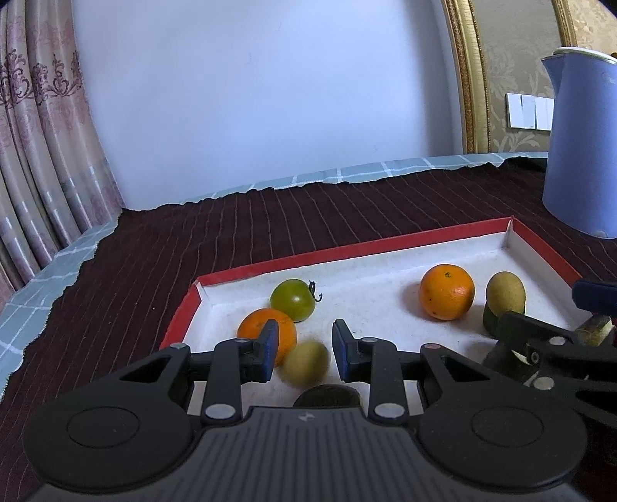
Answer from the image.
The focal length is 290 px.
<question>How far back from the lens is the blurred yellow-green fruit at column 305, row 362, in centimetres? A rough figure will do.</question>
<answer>I'd say 17 centimetres.</answer>
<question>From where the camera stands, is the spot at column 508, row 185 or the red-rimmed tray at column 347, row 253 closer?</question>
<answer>The red-rimmed tray at column 347, row 253, by the look of it.</answer>
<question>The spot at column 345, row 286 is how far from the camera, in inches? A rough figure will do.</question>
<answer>10 inches or so.</answer>
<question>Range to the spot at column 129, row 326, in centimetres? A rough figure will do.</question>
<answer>Around 27 centimetres.</answer>
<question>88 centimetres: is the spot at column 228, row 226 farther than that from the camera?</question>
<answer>no</answer>
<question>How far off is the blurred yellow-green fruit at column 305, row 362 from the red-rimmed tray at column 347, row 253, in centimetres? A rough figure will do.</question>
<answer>That's roughly 11 centimetres.</answer>
